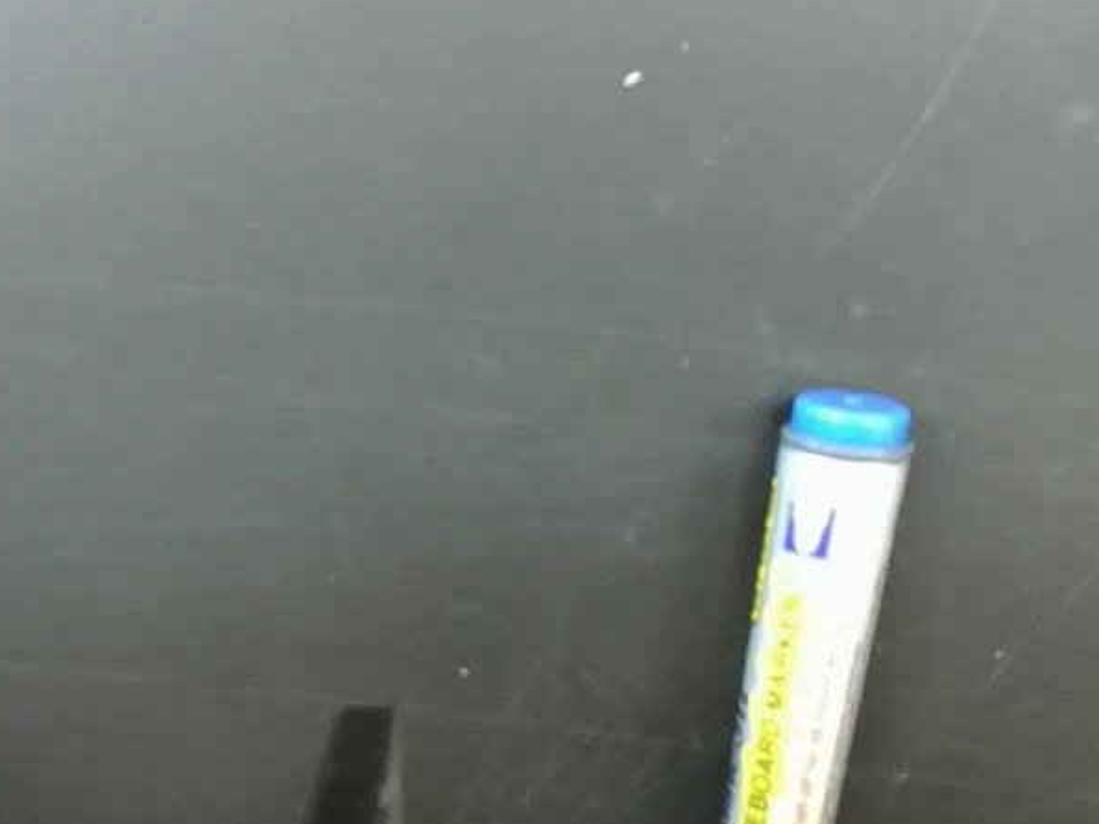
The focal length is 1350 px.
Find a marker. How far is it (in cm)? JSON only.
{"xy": [845, 455], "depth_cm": 19.6}
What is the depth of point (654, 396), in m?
0.210
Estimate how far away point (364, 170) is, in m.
0.197
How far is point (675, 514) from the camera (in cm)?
21.7
